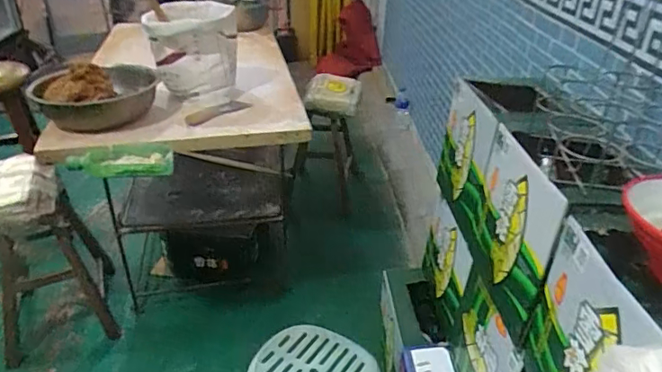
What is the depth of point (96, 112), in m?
1.22
